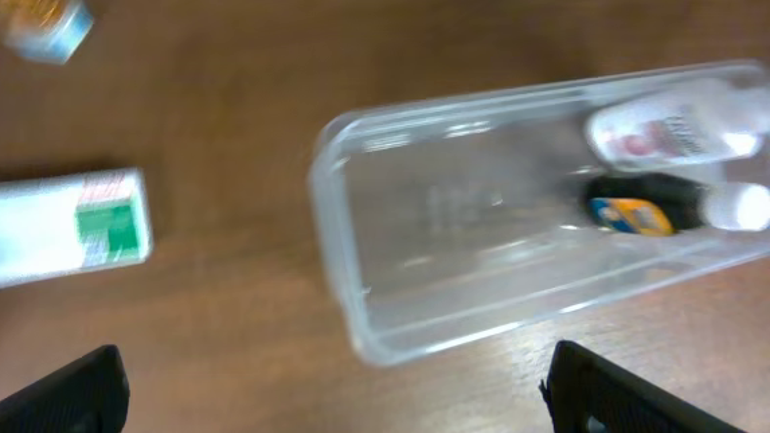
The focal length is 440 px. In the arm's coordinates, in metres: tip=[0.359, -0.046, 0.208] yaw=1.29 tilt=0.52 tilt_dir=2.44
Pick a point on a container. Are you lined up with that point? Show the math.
Container: at (0, 234)
Going straight down, the gripper lands at: (267, 265)
Gap right in the picture ≈ -0.153 m
Gap up in the picture ≈ 0.022 m
Picture right, in the arm's axes = (cos(yaw), sin(yaw)) = (cos(1.29), sin(1.29)) = (0.277, 0.961)
Picture up, in the arm's axes = (-sin(yaw), cos(yaw)) = (-0.961, 0.277)
Move = gap right × picture right + gap up × picture up = -0.153 × (0.277, 0.961) + 0.022 × (-0.961, 0.277) = (-0.064, -0.141) m
Target = tip + move = (0.359, -0.046) + (-0.064, -0.141) = (0.295, -0.187) m
Length of the move = √((-0.064)² + (-0.141)²) = 0.155 m
Lined up (within 0.02 m)? 0.155 ≥ 0.02, so no
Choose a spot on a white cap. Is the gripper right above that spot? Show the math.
White cap: at (735, 203)
Going straight down, the gripper lands at: (267, 265)
Gap right in the picture ≈ 0.272 m
Gap up in the picture ≈ 0.044 m
Picture right, in the arm's axes = (cos(yaw), sin(yaw)) = (cos(1.29), sin(1.29)) = (0.277, 0.961)
Picture up, in the arm's axes = (-sin(yaw), cos(yaw)) = (-0.961, 0.277)
Move = gap right × picture right + gap up × picture up = 0.272 × (0.277, 0.961) + 0.044 × (-0.961, 0.277) = (0.033, 0.274) m
Target = tip + move = (0.359, -0.046) + (0.033, 0.274) = (0.392, 0.228) m
Length of the move = √(0.033² + 0.274²) = 0.276 m
Lined up (within 0.02 m)? 0.276 ≥ 0.02, so no
